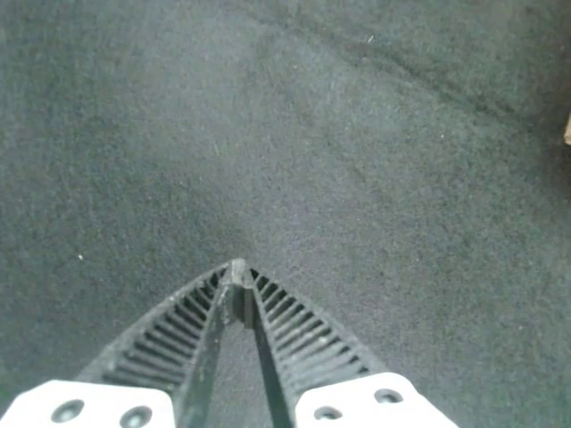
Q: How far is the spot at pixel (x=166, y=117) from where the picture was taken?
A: 15.9 cm
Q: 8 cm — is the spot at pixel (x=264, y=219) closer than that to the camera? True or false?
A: false
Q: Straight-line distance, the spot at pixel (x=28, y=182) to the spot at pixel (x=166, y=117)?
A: 5.6 cm
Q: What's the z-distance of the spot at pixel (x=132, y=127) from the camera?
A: 15.7 cm
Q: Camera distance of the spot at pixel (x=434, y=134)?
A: 16.4 cm
